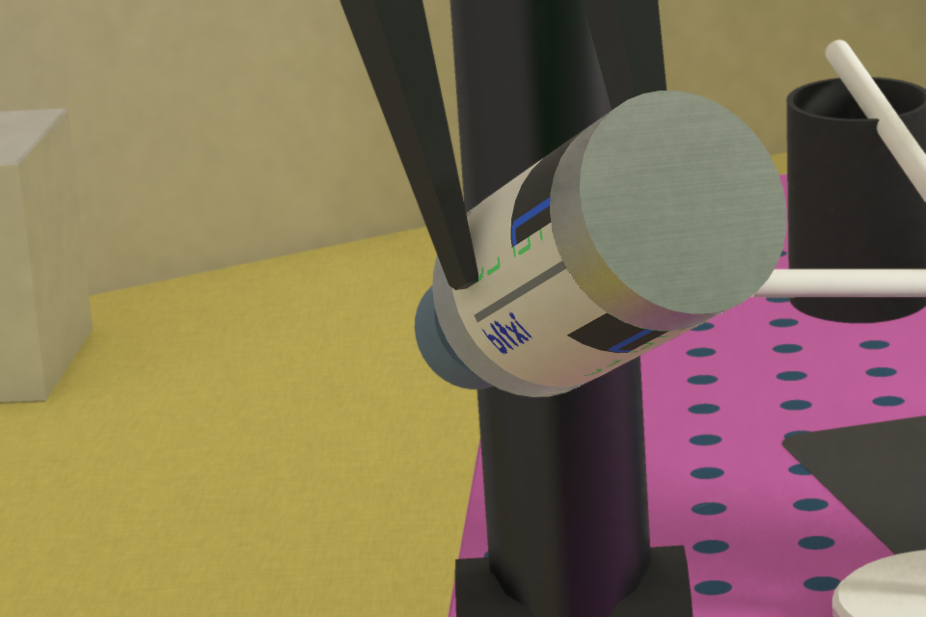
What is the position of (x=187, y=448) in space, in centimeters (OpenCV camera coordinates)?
(-40.9, 20.8, 407.7)

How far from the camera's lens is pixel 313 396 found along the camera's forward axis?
4270 mm

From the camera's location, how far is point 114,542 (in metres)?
3.731

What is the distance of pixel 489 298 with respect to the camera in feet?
2.042

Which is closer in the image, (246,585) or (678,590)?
(678,590)

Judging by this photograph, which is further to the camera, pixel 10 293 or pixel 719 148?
pixel 10 293

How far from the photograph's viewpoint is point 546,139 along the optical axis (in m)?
0.973

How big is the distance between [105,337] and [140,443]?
56.8 cm

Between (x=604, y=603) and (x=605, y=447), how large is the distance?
6.0cm

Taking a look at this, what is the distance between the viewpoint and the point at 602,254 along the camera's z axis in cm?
57.6

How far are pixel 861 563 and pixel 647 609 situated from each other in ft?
1.373

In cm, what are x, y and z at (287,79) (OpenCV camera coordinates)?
(-31.8, -41.6, 498.8)

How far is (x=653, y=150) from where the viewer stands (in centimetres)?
58.7

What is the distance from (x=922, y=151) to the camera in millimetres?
1323

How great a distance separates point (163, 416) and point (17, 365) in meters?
0.267

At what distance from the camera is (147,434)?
415.2 cm

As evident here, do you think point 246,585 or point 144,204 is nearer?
point 246,585

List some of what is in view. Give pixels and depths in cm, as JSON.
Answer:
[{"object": "mug", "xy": [853, 196], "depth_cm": 136.9}]
